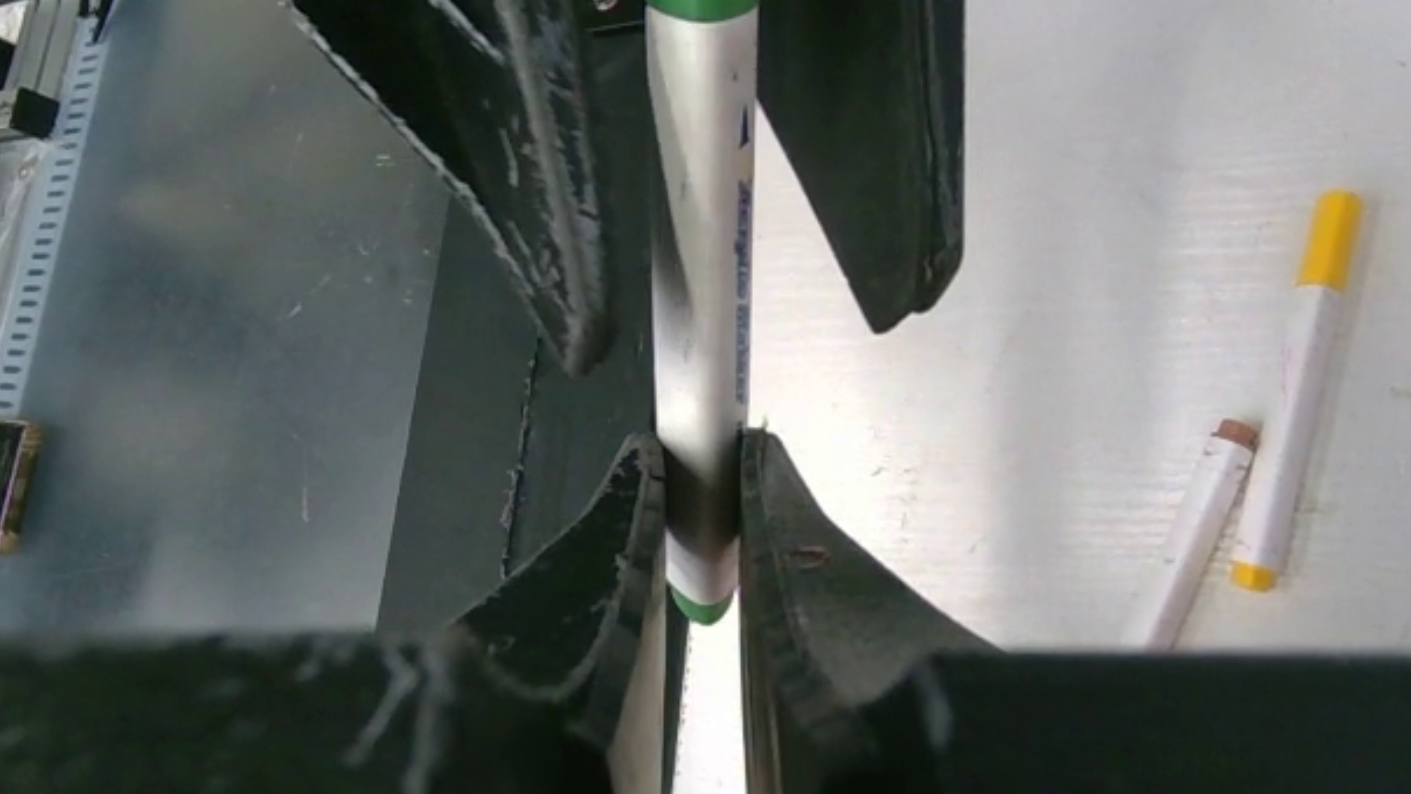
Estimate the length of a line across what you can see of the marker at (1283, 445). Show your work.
True size ≈ 12.2 cm
Opposite edges: (1251, 590), (1342, 191)
Size in the image = sqrt((1342 - 1251)^2 + (590 - 191)^2) = 409 px
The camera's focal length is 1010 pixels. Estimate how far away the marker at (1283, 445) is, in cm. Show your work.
Depth = focal length * true size / size in the image = 1010 * 12.2 / 409 = 30.1 cm
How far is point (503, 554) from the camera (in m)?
0.425
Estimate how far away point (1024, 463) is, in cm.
33.6
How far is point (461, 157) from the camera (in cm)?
13.2
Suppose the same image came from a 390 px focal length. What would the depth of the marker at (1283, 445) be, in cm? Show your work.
Depth = focal length * true size / size in the image = 390 * 12.2 / 409 = 11.6 cm
